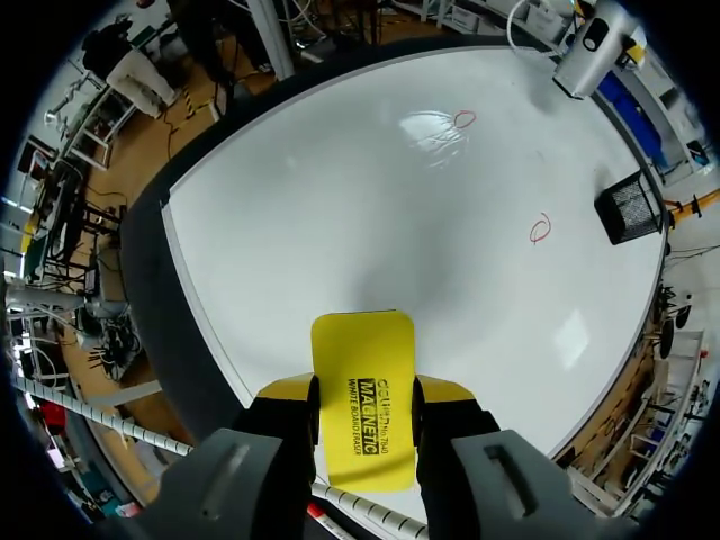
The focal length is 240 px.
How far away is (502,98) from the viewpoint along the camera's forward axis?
230 mm

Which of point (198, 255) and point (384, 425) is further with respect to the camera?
point (198, 255)

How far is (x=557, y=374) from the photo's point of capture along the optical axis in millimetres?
184

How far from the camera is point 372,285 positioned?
204 mm

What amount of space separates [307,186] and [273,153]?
6.6 centimetres

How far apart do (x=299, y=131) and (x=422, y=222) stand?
17.3 centimetres

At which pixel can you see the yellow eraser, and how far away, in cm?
(360, 384), 9.6 cm

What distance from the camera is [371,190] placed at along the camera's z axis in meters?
0.21

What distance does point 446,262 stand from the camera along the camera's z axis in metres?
0.20

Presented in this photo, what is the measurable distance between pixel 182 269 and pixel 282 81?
0.961ft

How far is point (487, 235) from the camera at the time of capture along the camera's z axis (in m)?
0.21

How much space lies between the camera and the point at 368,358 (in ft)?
0.32

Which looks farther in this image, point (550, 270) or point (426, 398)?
point (550, 270)

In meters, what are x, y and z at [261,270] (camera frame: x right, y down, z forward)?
(-0.098, -0.005, 0.208)

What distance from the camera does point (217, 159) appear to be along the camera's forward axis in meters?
0.23

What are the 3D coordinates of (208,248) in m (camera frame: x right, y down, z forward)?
(-0.169, -0.029, 0.214)

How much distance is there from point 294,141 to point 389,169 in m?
0.11
